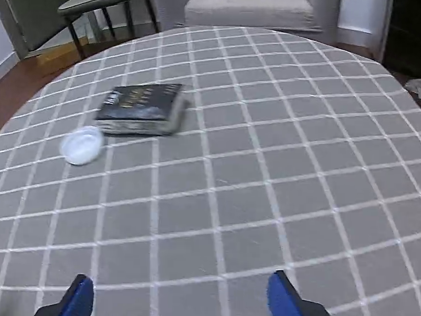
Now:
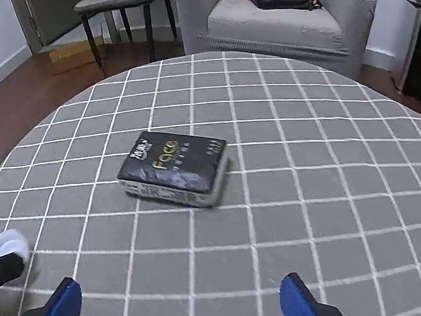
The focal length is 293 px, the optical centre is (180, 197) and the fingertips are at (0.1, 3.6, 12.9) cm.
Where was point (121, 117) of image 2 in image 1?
[99, 84]
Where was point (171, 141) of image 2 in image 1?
[137, 89]
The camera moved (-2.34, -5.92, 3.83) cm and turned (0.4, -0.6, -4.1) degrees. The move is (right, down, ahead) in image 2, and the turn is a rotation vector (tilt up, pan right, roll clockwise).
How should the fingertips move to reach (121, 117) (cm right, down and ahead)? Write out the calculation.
Same point in image 1: (99, 84)
Lens distortion: too large to triangulate
Estimated depth ≈ 29.4 cm
Right of the camera ≈ -6.2 cm
Down from the camera ≈ -8.4 cm
Offset = (right, down, depth) - fingertips = (-6.2, -8.4, 29.4) - (0.1, 3.6, 12.9) = (-6.3, -12.0, 16.5) cm
Between the fingers? no
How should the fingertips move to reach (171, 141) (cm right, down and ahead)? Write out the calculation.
Same point in image 1: (137, 89)
Lens distortion: too large to triangulate
Estimated depth ≈ 22.4 cm
Right of the camera = (x - centre x) * depth / focal length = (171 - 180) * 22.4 / 293 = -0.7 cm
Down from the camera = (y - centre y) * depth / focal length = (141 - 197) * 22.4 / 293 = -4.3 cm
Offset = (right, down, depth) - fingertips = (-0.7, -4.3, 22.4) - (0.1, 3.6, 12.9) = (-0.8, -7.9, 9.5) cm
Between the fingers? no
